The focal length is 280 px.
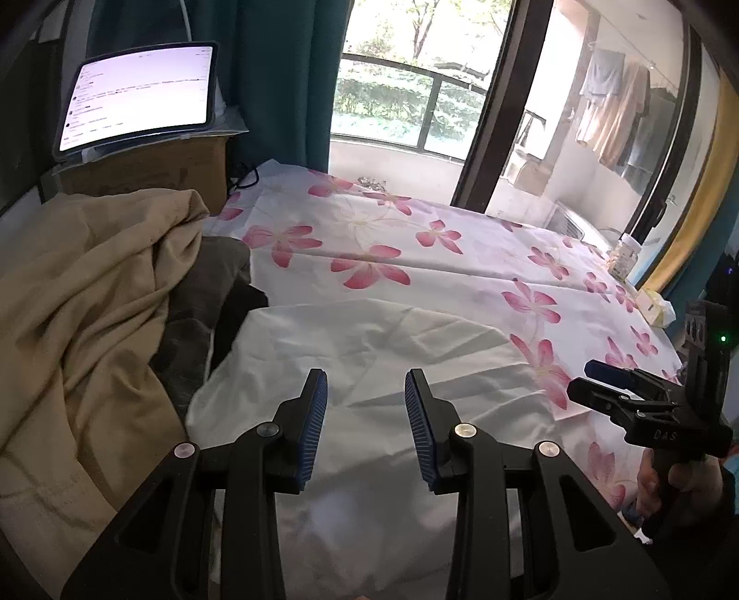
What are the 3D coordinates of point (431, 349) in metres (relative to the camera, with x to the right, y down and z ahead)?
(0.047, 0.033, 0.197)

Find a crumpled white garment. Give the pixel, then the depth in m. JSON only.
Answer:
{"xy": [369, 337], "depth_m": 0.201}

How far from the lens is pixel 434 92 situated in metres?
1.51

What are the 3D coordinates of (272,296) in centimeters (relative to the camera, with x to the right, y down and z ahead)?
(-9.6, -0.8, 28.4)

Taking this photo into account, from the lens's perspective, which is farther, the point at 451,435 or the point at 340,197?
the point at 340,197

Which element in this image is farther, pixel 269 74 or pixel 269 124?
pixel 269 124

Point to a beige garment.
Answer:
(78, 299)

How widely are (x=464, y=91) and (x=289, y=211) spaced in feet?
6.30

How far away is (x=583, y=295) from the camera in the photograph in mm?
421

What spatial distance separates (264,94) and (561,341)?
0.58 metres

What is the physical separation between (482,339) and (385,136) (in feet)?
6.45

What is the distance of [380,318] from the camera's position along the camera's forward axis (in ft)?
0.70

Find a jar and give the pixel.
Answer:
(625, 256)

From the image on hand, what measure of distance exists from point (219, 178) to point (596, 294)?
0.69 meters

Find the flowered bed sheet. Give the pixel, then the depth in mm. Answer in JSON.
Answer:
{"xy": [416, 249], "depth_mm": 407}

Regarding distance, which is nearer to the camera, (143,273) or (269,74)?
(143,273)

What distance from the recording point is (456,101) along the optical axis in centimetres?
156.5

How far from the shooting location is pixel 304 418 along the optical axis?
0.286 ft

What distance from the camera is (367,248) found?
382 millimetres

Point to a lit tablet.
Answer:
[139, 97]

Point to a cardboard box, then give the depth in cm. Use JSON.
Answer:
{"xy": [153, 171], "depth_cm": 26.5}

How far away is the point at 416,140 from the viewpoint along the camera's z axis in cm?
178.7

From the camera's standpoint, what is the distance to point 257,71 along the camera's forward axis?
1.032 ft
